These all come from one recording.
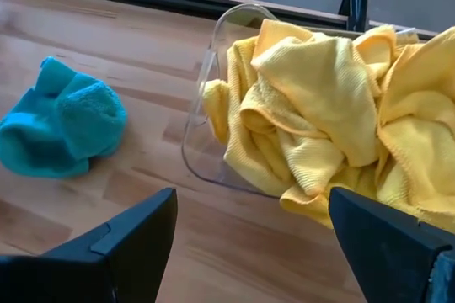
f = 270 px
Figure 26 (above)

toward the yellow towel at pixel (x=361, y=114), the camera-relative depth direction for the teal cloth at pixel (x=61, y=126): closer
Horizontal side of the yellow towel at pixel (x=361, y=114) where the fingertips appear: left
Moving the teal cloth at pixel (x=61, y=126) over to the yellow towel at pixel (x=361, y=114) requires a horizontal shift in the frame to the right.
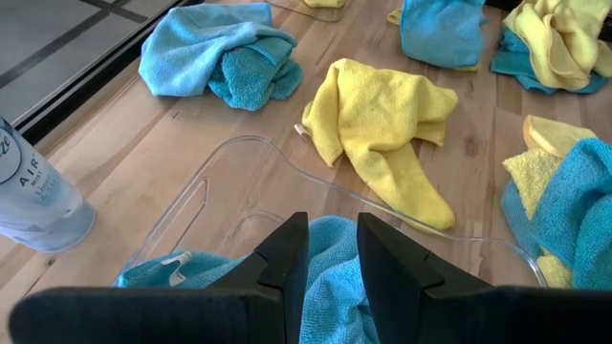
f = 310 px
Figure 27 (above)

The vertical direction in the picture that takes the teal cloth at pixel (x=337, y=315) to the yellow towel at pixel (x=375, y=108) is up.
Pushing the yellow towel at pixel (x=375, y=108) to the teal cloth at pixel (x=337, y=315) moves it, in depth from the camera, closer
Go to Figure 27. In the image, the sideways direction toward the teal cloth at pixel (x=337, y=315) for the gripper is right.
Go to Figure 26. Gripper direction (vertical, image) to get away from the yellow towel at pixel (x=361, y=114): down.
